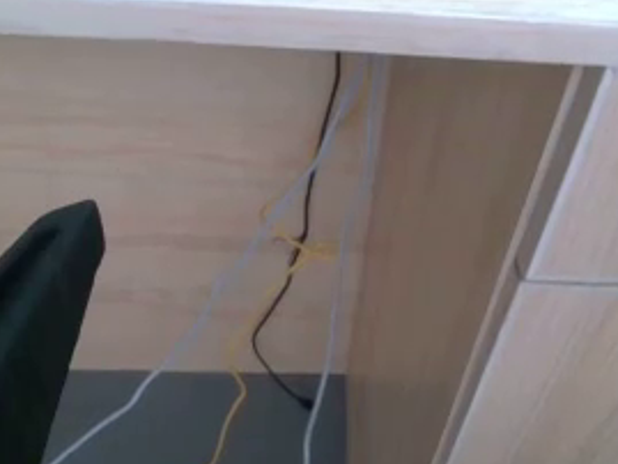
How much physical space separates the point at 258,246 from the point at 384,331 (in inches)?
10.84

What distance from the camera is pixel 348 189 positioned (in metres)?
0.955

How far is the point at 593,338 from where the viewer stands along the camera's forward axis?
44.8cm

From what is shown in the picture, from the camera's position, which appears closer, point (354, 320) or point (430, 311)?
point (430, 311)

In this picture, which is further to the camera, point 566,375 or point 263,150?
point 263,150

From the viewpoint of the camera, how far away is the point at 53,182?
967mm

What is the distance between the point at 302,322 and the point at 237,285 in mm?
122

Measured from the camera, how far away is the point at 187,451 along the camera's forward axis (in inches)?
45.40

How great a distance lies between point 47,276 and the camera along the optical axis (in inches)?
4.26

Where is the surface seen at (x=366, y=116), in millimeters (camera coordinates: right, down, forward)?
(64, -131, 870)

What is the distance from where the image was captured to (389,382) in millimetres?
783

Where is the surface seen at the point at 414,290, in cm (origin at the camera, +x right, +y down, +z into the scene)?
(9.1, 5.2, 66.0)

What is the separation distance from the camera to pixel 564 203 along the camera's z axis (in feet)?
1.225

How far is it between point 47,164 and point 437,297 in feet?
1.879

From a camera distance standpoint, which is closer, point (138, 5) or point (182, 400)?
point (138, 5)

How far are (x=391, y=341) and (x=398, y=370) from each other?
0.182 ft

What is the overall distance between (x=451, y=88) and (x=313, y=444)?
0.759m

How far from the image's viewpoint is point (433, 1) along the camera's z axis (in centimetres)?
30.8

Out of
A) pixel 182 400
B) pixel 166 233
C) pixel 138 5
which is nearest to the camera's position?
pixel 138 5

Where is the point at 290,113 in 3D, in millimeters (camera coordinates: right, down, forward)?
(-22, -135, 881)

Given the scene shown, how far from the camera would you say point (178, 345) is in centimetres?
121.4

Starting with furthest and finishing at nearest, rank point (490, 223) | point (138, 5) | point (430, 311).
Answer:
1. point (430, 311)
2. point (490, 223)
3. point (138, 5)

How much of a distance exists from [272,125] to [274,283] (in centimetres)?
28.5
